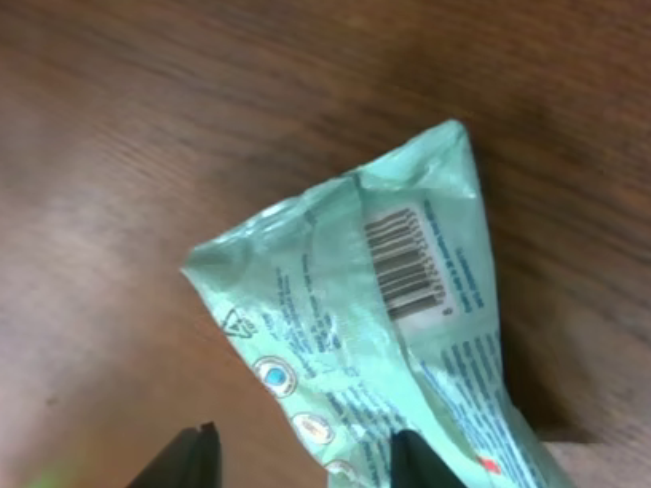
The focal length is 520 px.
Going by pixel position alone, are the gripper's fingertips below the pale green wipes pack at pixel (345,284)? yes
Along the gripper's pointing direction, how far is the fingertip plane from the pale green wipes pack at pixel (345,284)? 30 mm
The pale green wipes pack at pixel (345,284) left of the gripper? no
